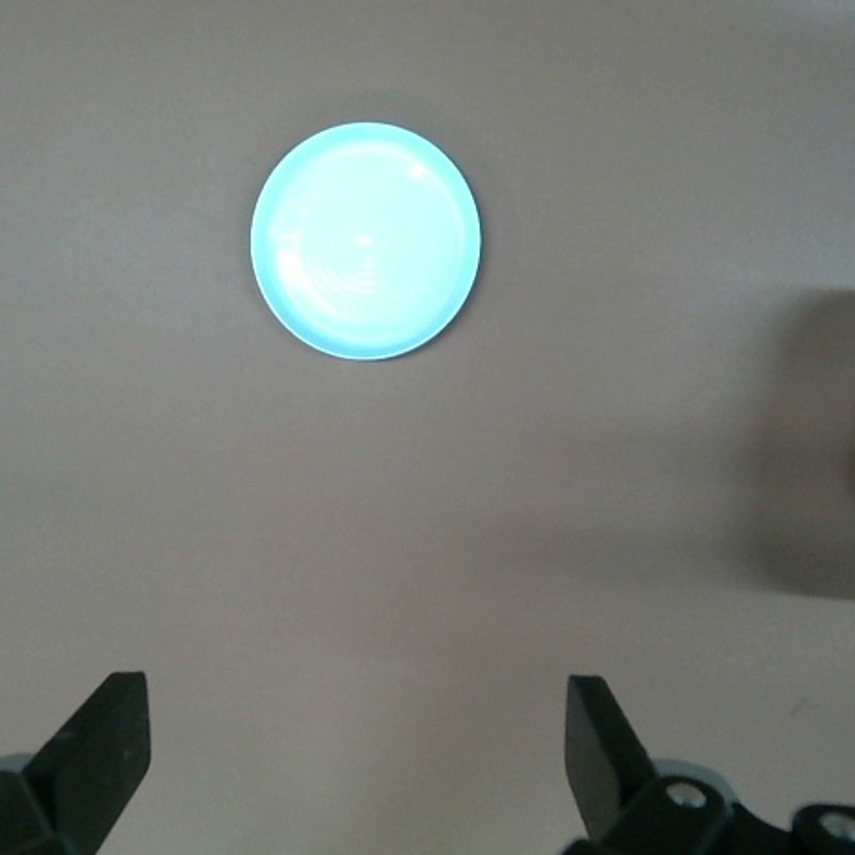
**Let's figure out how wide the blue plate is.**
0.184 m

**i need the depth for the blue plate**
0.577 m

